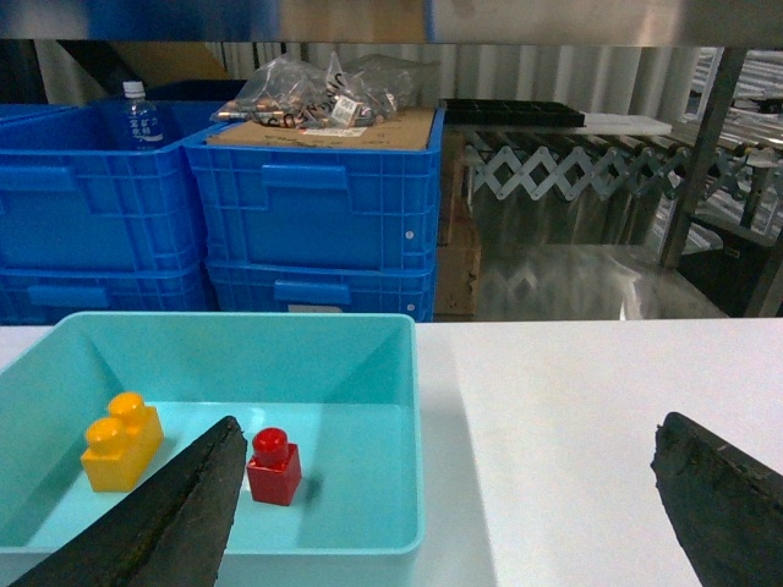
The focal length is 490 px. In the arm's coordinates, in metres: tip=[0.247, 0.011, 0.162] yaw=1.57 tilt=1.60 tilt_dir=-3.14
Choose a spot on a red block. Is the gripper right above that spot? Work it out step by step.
Red block: pixel (270, 464)
Where the gripper would land: below the picture
Error right in the picture ≈ -0.104 m
Error up in the picture ≈ 0.184 m
Picture right, in the arm's axes = (cos(yaw), sin(yaw)) = (cos(1.57), sin(1.57)) = (0.001, 1.000)
Picture up, in the arm's axes = (-sin(yaw), cos(yaw)) = (-1.000, 0.001)
Move = error right × picture right + error up × picture up = -0.104 × (0.001, 1.000) + 0.184 × (-1.000, 0.001) = (-0.184, -0.104) m
New position = tip + move = (0.247, 0.011) + (-0.184, -0.104) = (0.063, -0.093) m
Distance to move = √((-0.184)² + (-0.104)²) = 0.211 m
Lined up (within 0.02 m)? 0.211 ≥ 0.02, so no
